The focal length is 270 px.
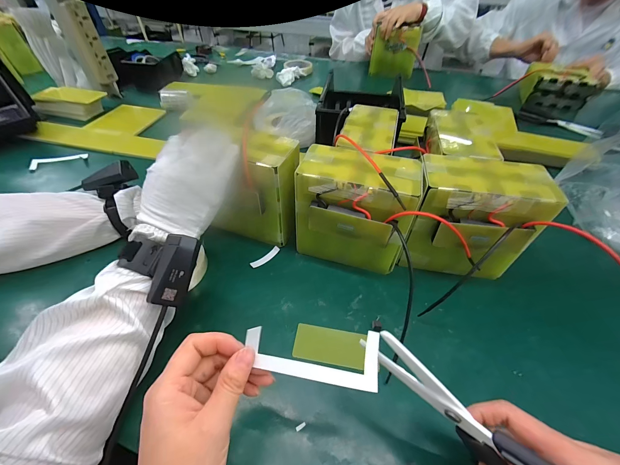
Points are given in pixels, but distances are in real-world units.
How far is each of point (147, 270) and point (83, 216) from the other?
18.9 cm

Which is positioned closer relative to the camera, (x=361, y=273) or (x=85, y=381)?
(x=85, y=381)

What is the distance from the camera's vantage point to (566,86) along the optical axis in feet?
2.314

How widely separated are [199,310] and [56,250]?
0.227 m

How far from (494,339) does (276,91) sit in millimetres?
639

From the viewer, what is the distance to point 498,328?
0.333 meters

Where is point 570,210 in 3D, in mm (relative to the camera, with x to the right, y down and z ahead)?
(424, -35, 437)

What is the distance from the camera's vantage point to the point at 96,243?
39.9cm

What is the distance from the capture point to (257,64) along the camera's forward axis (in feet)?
2.934

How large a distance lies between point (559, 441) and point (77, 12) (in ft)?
3.499

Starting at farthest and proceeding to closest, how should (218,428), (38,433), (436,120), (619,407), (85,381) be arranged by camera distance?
(436,120)
(619,407)
(85,381)
(38,433)
(218,428)

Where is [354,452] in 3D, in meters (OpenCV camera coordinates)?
(0.041, 0.205, 0.249)

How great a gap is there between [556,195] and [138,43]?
5.297 feet

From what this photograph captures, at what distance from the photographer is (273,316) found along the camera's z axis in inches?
13.29

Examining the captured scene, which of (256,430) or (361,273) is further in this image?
(361,273)

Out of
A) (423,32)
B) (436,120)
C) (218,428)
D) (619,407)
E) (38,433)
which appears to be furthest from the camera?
(423,32)

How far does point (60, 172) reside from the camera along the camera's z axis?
577 mm

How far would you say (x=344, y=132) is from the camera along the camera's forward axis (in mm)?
376

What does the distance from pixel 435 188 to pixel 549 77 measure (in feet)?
2.410

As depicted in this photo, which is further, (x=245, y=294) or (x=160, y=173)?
(x=245, y=294)

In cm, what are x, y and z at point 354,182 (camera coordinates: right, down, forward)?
(4.9, -5.4, 29.3)

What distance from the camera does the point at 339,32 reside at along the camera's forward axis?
1.068m

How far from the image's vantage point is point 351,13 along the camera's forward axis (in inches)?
39.73
